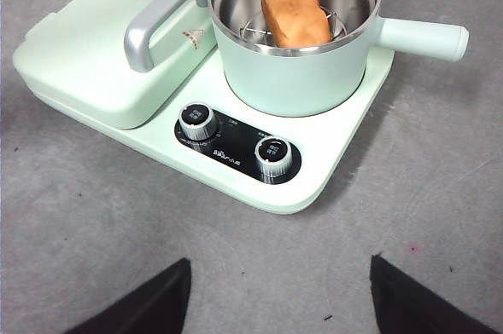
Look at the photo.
Prompt: Where is the orange-brown potato vertically relative to where my hand is pointing, in the wrist camera image?
Response: Up by 85 millimeters

Prompt: Left or right: which way must the jaws travel to line up with the orange-brown potato?
Response: Right

Prompt: At what distance from the camera does the orange-brown potato appear?
Response: 346 millimeters

